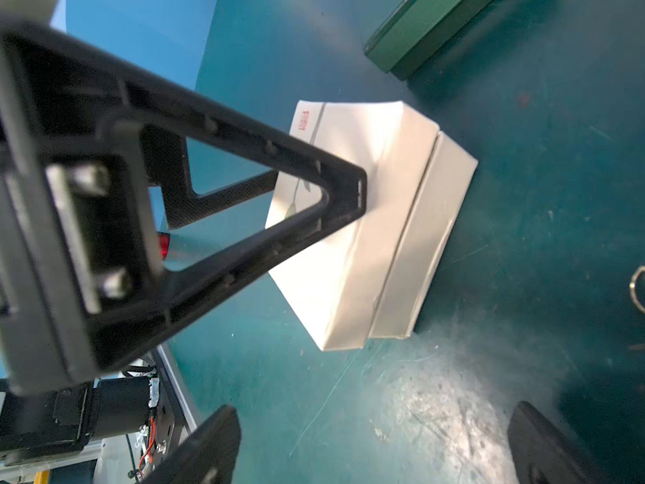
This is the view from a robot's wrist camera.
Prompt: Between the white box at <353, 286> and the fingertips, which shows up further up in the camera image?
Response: the white box at <353, 286>

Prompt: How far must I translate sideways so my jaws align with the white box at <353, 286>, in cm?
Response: left 1.0 cm

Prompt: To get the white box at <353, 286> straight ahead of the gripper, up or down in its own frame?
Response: up

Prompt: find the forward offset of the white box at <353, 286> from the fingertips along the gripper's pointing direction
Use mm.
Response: approximately 42 mm

